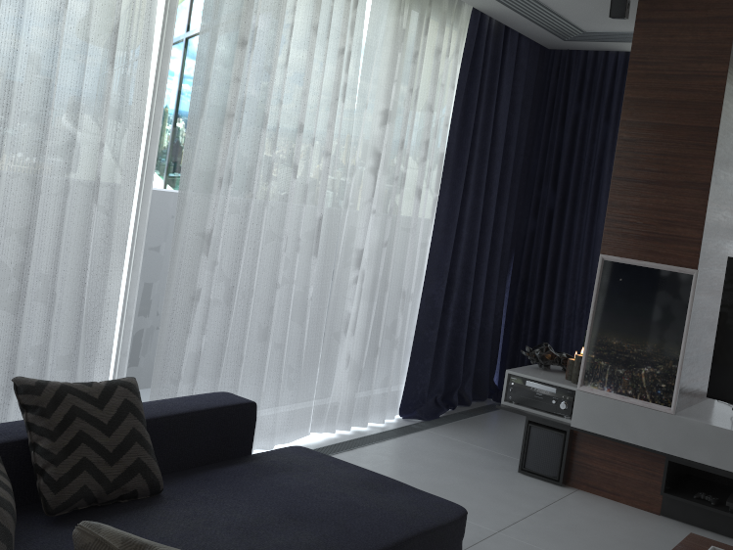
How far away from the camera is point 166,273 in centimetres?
395

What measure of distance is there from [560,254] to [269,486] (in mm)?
3542

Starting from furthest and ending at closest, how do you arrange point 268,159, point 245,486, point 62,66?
point 268,159
point 62,66
point 245,486

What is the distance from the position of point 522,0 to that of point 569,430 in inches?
93.2

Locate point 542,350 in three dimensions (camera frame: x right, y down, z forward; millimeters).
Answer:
(982, 421, 4805)

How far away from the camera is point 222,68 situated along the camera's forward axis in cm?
371

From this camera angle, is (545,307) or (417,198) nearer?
(417,198)

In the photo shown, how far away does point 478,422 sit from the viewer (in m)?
5.55

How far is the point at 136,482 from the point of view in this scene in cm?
264

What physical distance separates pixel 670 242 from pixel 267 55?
2129 millimetres

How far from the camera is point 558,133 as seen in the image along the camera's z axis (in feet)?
19.6

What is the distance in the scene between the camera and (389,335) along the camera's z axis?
16.7 feet

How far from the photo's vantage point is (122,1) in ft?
10.9

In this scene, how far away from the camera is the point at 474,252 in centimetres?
563

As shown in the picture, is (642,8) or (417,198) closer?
(642,8)

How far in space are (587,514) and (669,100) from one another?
2038mm

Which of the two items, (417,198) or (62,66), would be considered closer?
(62,66)

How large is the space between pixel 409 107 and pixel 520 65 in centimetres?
137

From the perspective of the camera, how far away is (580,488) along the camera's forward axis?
4438mm

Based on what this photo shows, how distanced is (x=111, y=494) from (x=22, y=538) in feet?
0.94

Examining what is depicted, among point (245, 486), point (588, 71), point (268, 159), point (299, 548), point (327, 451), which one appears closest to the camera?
point (299, 548)

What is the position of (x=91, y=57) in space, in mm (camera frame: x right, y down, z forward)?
(-1034, -821, 3269)

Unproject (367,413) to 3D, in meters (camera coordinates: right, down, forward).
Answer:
(0.01, 0.79, 5.01)
